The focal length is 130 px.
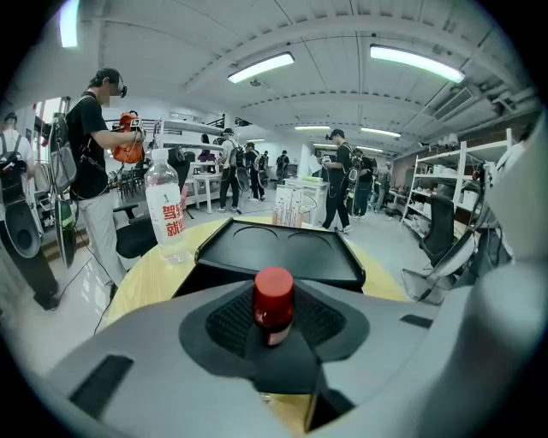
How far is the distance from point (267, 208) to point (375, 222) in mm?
2779

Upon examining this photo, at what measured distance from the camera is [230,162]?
7.455ft

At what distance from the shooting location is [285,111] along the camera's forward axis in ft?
11.335

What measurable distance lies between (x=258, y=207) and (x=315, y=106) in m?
3.348

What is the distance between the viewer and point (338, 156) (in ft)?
5.238

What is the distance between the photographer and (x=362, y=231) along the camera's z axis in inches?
89.49

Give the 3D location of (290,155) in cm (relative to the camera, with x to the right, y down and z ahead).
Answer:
(66.5, -247.2, 470.0)

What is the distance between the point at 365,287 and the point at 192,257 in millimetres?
384

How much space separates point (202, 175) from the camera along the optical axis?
226.4 cm

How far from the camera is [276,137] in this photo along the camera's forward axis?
4.614 meters

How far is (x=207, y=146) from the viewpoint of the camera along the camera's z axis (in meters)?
2.615

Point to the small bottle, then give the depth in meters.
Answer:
(274, 301), 0.089 meters

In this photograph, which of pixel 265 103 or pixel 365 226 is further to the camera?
pixel 265 103

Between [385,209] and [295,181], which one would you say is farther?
[385,209]

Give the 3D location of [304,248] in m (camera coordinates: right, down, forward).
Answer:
(0.054, 0.053, 0.220)

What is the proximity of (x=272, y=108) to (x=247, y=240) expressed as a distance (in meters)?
4.623

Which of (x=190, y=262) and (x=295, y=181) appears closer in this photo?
(x=190, y=262)

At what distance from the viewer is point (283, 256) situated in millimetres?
198
